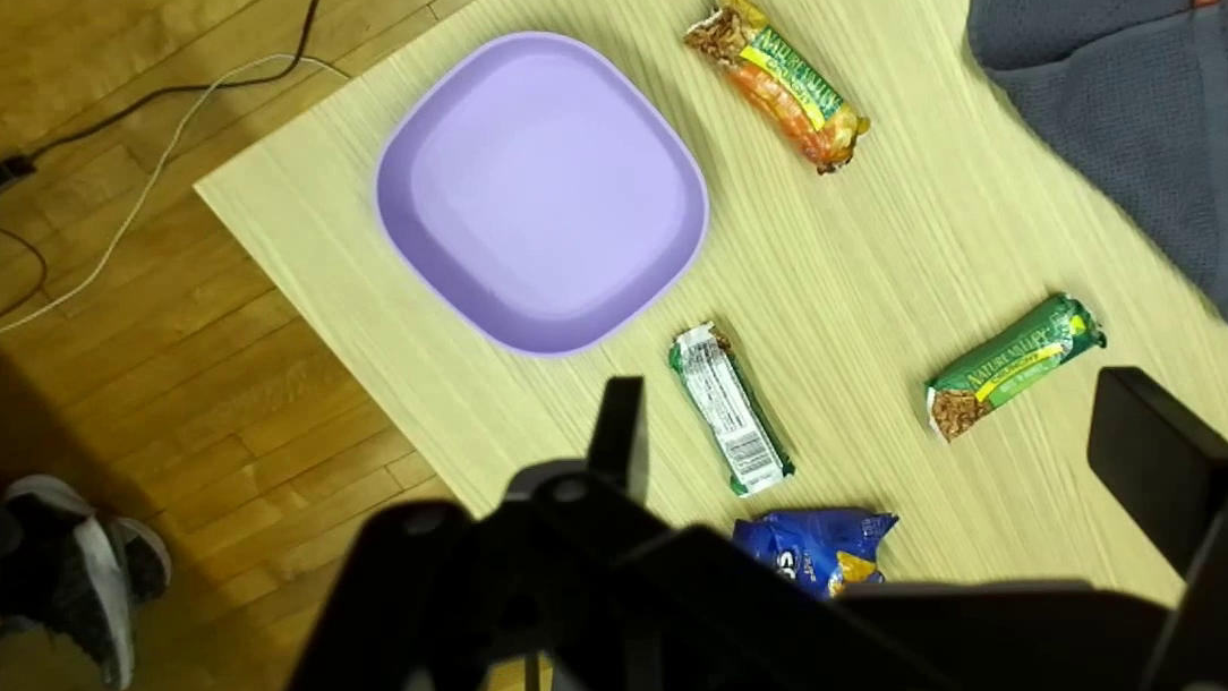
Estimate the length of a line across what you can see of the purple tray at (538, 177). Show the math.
Real size ~ 18.5 cm
Edges: (433, 87), (649, 304)
Size in the image = sqrt((649 - 433)**2 + (304 - 87)**2) = 306 px
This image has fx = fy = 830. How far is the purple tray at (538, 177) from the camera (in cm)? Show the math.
Distance from the camera = focal length * real size / size in the image = 830 * 18.5 / 306 = 50.2 cm
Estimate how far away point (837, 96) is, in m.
0.499
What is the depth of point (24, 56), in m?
1.167
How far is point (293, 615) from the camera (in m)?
1.547
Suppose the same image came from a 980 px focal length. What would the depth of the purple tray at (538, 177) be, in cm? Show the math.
Distance from the camera = focal length * real size / size in the image = 980 * 18.5 / 306 = 59.2 cm
